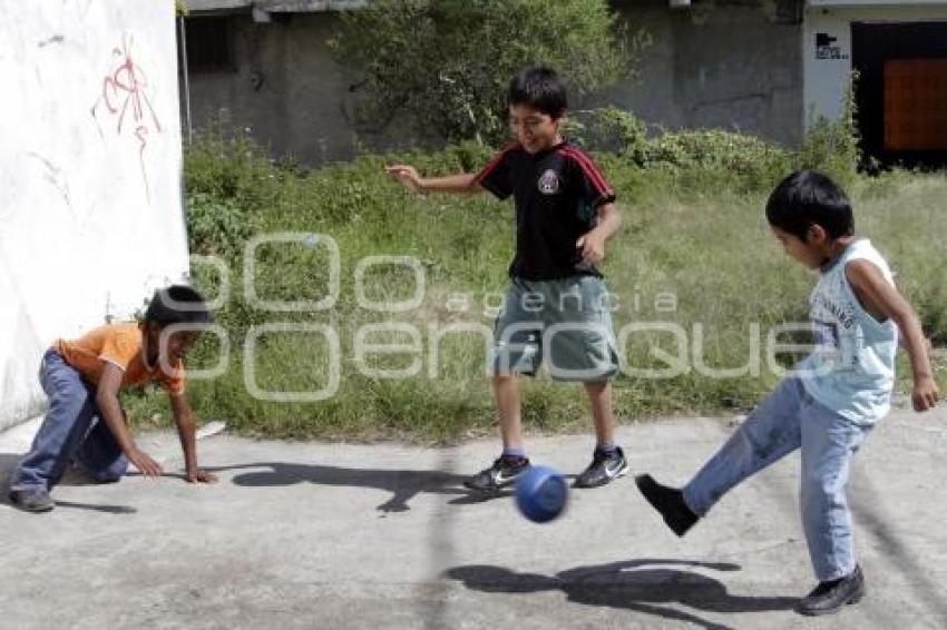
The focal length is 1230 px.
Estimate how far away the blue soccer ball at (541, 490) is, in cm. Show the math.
Edges: (541, 465), (541, 523)
Physical span ≈ 19.9 cm
Apparent span = 523 − 465 = 58 px
Distance = focal length × physical span / apparent span = 1230 × 19.9 / 58 = 422.0 cm
